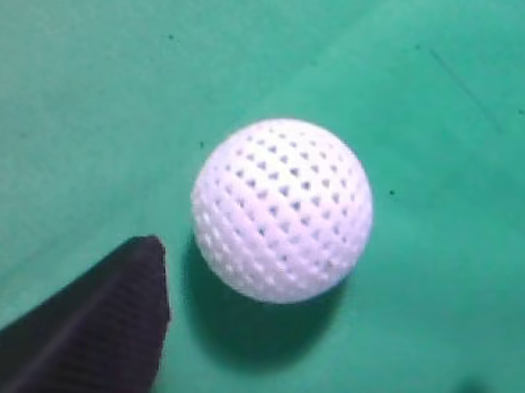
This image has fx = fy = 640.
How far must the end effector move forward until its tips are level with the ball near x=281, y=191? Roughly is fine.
The ball near x=281, y=191: 1 cm.
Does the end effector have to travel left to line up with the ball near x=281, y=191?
yes
